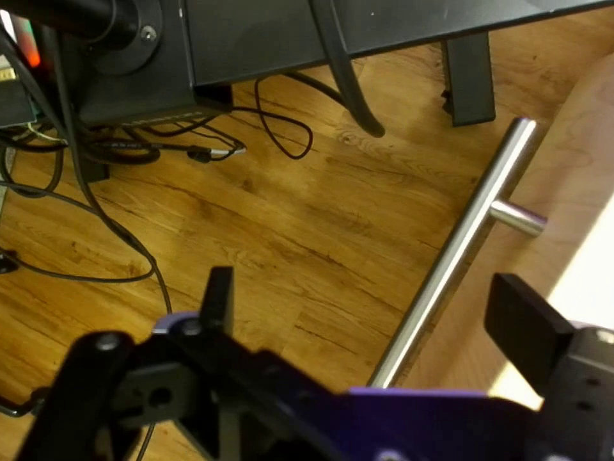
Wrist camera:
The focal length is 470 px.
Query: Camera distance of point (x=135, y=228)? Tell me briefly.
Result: The z-distance from the camera to point (x=135, y=228) is 103.6 cm.
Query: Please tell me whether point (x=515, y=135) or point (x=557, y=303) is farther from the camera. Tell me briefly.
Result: For point (x=515, y=135) versus point (x=557, y=303), the deeper object is point (x=515, y=135).
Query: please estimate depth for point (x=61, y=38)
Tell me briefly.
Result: Measured from the camera, point (x=61, y=38) is 25.9 cm away.
